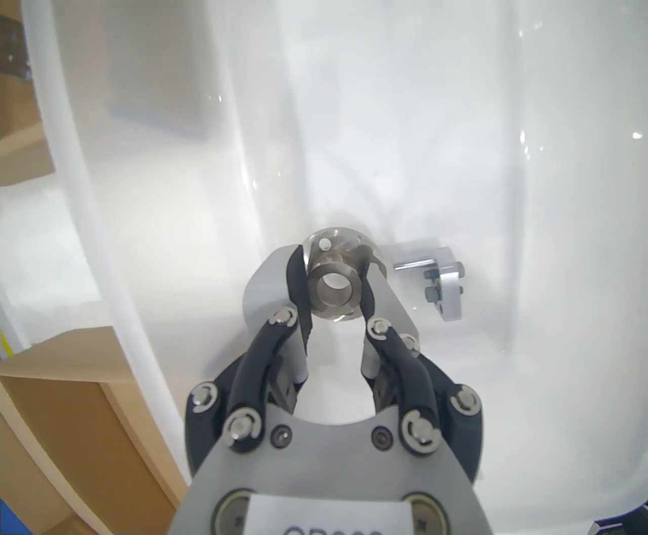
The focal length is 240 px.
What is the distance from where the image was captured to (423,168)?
137mm

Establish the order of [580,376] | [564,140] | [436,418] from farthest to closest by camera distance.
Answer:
1. [580,376]
2. [564,140]
3. [436,418]

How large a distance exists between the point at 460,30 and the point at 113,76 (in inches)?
6.33

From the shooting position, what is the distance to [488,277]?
14.9 cm

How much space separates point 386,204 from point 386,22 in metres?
0.095

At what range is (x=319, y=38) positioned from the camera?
12.4cm

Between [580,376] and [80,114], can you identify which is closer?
[80,114]

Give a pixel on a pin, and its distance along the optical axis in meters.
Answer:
(441, 285), 0.133 meters

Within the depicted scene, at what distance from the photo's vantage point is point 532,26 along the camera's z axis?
10.9cm

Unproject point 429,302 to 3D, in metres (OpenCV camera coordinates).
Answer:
(0.070, 0.022, 0.158)

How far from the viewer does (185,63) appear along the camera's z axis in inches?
4.56

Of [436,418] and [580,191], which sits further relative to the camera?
[580,191]

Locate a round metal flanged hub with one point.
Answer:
[331,283]

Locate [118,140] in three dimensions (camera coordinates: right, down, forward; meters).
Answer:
(-0.070, -0.045, 0.079)

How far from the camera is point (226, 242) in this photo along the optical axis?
0.447ft

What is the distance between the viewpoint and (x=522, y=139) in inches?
4.94

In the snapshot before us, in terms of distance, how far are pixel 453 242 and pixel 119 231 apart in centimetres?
16.2

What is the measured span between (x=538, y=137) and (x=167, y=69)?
0.191 m

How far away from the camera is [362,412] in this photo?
190 mm

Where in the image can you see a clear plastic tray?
(76, 203)
